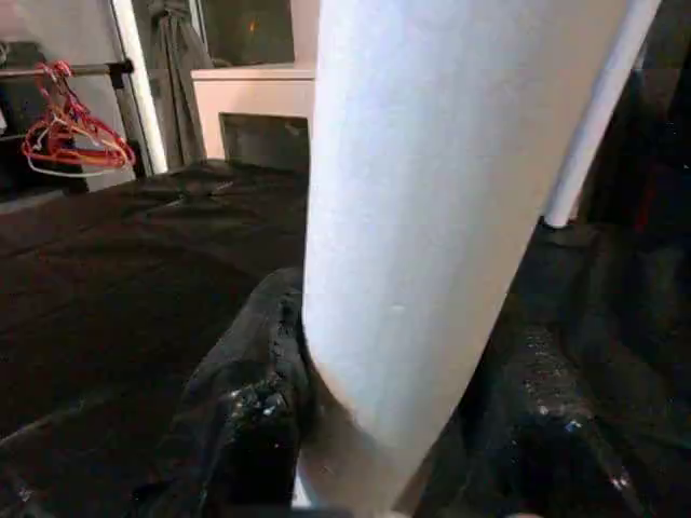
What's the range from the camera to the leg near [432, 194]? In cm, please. 6.1 cm.
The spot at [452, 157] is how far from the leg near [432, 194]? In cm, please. 0.6 cm.
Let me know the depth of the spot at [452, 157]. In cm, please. 5.8 cm.
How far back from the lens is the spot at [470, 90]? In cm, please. 5.4 cm.
